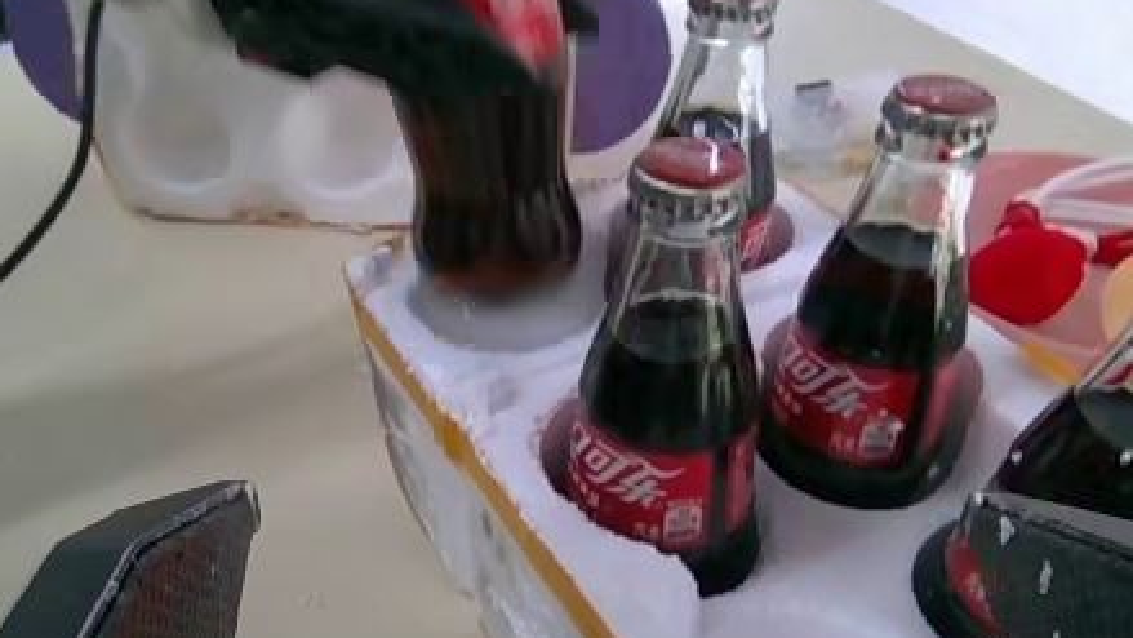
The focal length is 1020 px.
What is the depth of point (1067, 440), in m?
0.24
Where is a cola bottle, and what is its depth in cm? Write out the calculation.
Position in the image: (661, 453)
Opposite edges: (584, 368), (755, 365)
Apparent span = sqrt((755 - 584)**2 + (368 - 365)**2) = 171 px
True span ~ 4.4 cm
Distance from the camera = focal length * true span / apparent span = 1020 * 4.4 / 171 = 26.2 cm
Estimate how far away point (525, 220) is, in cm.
31.9
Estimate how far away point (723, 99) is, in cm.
33.7
